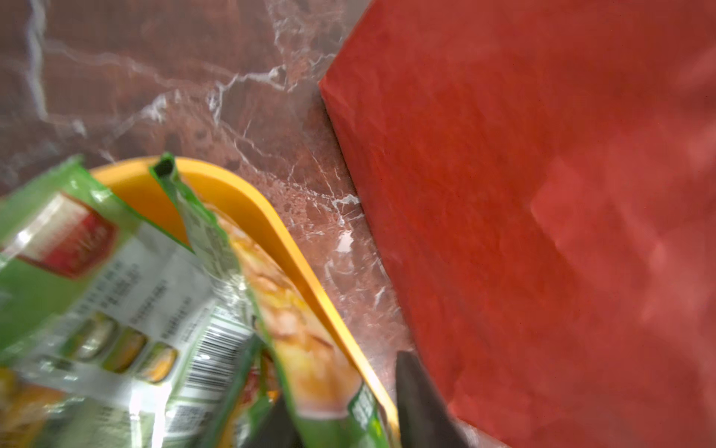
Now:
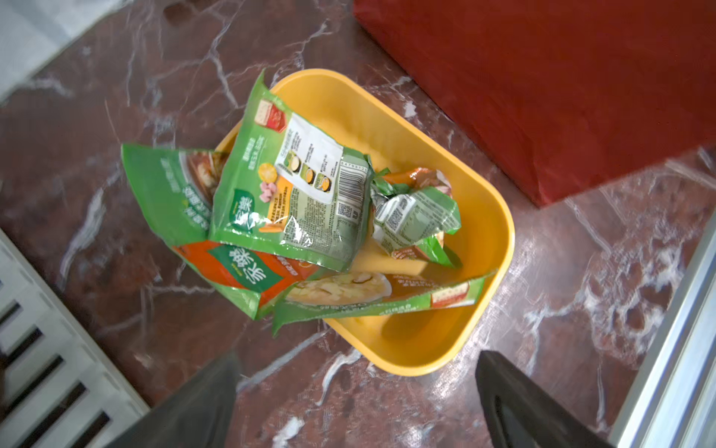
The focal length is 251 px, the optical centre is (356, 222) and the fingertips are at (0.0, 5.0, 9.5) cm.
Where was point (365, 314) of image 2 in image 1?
out of view
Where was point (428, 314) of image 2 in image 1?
out of view
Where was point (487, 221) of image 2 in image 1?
out of view
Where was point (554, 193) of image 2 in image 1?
[464, 416]
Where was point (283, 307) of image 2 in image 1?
out of view
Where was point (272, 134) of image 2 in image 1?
[49, 284]
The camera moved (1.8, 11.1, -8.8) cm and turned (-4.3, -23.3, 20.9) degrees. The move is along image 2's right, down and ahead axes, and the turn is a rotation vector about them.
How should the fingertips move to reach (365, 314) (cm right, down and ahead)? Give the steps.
Same point in image 1: out of view, so can't triangulate
Depth by eye ≈ 14.5 cm
Right of the camera ≈ 0.5 cm
Down from the camera ≈ 4.9 cm
From the fingertips = (right, down, depth) − fingertips = (0.5, 4.9, 14.5) − (0.0, 5.0, 9.5) = (0.5, -0.1, 5.0) cm
Between the fingers? no
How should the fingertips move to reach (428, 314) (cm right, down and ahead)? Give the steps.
Same point in image 1: out of view, so can't triangulate
Depth by eye ≈ 24.0 cm
Right of the camera ≈ 6.9 cm
Down from the camera ≈ 8.2 cm
From the fingertips = (right, down, depth) − fingertips = (6.9, 8.2, 24.0) − (0.0, 5.0, 9.5) = (6.9, 3.2, 14.5) cm
Between the fingers? no
